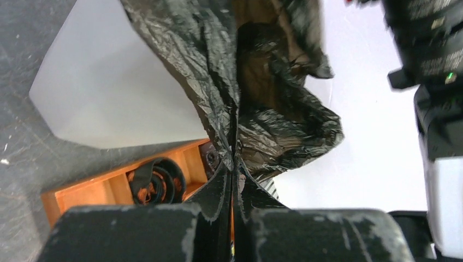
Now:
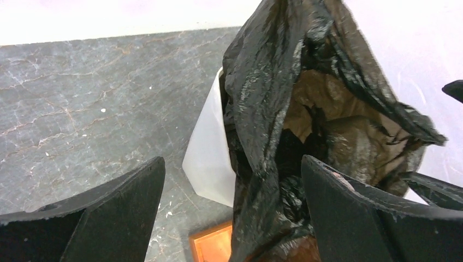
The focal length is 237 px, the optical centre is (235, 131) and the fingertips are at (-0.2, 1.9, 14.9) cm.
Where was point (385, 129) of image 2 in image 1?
[288, 50]
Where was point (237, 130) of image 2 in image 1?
out of view
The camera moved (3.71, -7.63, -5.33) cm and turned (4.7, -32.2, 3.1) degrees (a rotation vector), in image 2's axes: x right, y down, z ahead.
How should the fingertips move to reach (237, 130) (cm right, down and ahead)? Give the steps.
Match in image 1: out of view, so can't triangulate
Depth ≈ 18.2 cm
Right of the camera = (x - centre x) × depth / focal length = (237 - 235) × 18.2 / 237 = 0.2 cm
Down from the camera = (y - centre y) × depth / focal length = (130 - 131) × 18.2 / 237 = -0.1 cm
From the fingertips = (right, down, depth) - fingertips = (0.2, -0.1, 18.2) - (-0.2, 1.9, 14.9) = (0.4, -2.0, 3.3) cm
Between the fingers? no
